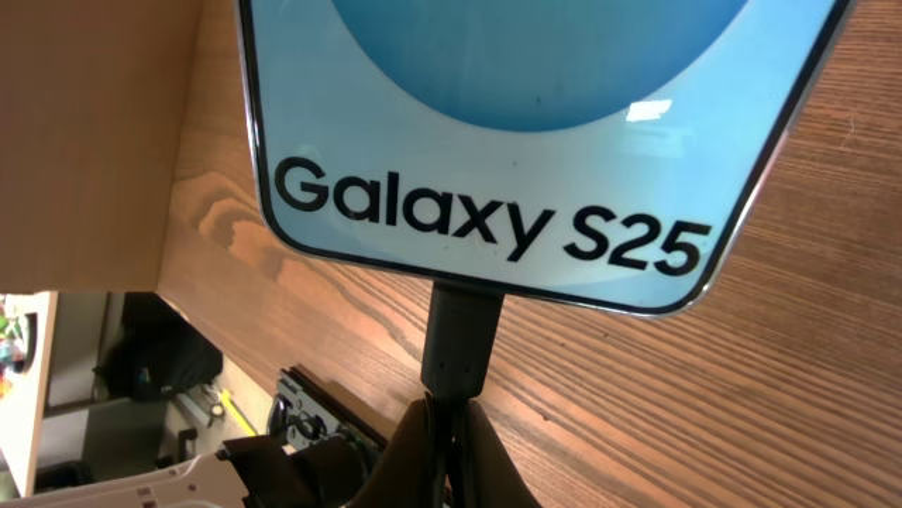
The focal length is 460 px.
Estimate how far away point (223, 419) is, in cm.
222.1
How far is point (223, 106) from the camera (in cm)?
65.9
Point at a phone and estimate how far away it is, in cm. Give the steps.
Pixel: (517, 147)
Edge pixels: (254, 158), (773, 158)
Apparent size = 773 - 254 = 519 px
Physical size ≈ 6.8 cm
Depth = focal length × physical size / apparent size = 460 × 6.8 / 519 = 6.0 cm
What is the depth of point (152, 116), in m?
0.705
